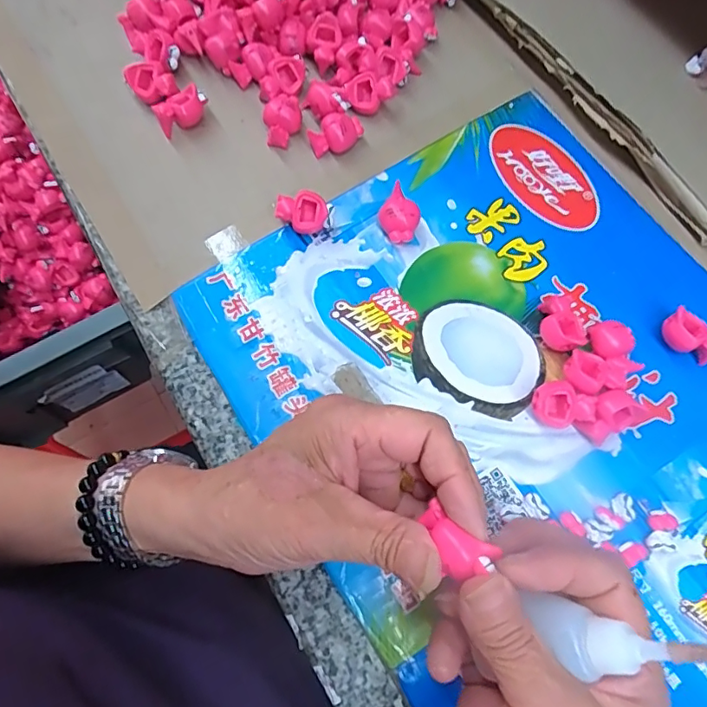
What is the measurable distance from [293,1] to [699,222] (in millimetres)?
318

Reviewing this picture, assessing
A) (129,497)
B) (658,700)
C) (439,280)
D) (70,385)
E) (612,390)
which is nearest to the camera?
(658,700)

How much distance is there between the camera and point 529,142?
35.6 cm

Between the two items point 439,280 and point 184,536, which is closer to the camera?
point 184,536

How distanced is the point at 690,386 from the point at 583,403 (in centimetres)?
7.6

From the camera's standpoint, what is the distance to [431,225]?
13.00 inches

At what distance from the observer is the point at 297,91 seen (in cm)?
35.4

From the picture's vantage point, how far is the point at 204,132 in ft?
1.167

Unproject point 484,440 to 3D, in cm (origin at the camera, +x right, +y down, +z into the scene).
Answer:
(7.5, 5.0, 29.0)

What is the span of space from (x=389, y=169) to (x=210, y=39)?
0.150m

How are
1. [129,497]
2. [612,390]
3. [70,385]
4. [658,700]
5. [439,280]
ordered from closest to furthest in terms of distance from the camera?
[658,700] < [129,497] < [612,390] < [439,280] < [70,385]

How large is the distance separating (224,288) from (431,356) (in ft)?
0.446

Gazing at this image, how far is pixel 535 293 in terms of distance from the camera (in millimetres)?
319

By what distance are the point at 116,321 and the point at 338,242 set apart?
7.97 inches

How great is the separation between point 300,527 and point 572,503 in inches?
6.53

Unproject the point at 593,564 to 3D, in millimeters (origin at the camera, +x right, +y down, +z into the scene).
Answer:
(88, 78, 185)

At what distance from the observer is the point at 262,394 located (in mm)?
298

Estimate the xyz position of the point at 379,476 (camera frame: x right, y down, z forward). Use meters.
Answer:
(0.011, 0.054, 0.221)

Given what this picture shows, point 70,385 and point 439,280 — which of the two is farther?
point 70,385

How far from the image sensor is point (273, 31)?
356 millimetres

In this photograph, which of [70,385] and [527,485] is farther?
[70,385]

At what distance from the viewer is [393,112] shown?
14.20 inches

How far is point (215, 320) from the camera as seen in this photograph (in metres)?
0.310
